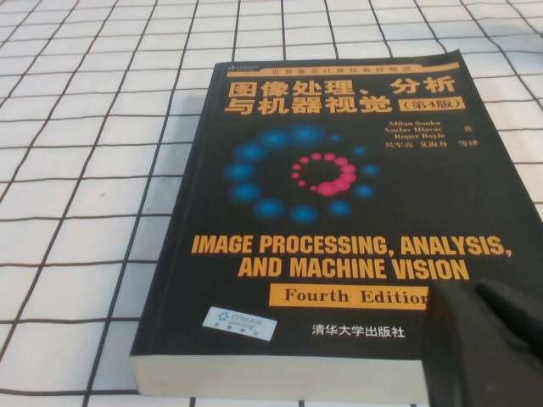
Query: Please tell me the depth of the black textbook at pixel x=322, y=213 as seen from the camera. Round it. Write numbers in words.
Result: eleven inches
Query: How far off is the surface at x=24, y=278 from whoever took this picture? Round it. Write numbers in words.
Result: twelve inches
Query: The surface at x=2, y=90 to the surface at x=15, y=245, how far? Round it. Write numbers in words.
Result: nine inches
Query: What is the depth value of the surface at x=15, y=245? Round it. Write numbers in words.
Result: thirteen inches
